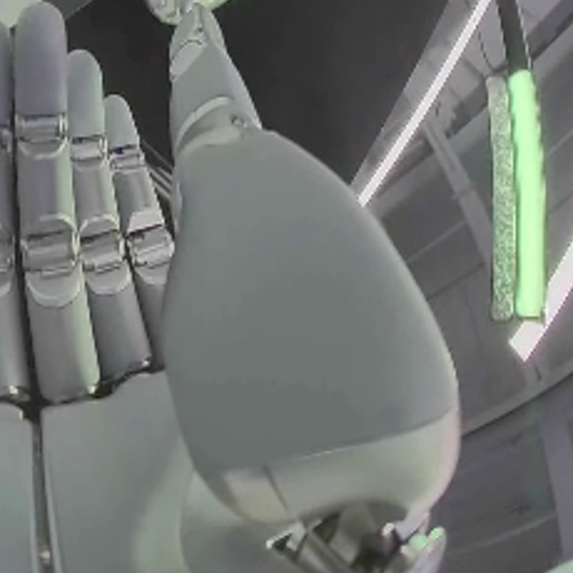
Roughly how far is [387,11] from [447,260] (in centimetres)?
214.8

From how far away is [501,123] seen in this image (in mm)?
561

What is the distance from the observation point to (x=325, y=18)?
1.052 metres

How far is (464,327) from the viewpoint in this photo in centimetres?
262.0

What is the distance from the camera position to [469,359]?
2464 millimetres

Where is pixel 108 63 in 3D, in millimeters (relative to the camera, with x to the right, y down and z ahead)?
(-552, -543, 839)

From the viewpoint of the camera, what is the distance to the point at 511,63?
53.0cm

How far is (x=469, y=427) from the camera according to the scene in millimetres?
1839

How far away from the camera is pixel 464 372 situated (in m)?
2.451

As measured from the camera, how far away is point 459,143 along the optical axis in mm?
2958

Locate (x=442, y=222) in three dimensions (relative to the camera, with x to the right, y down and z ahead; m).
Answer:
(1.429, -0.390, 2.941)

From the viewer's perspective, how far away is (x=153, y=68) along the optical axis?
3.001 ft

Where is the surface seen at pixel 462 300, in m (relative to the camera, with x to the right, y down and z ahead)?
(1.464, 0.158, 2.709)

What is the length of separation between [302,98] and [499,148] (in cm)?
80.2

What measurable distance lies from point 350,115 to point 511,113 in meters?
0.837

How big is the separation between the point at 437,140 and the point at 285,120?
1.983m
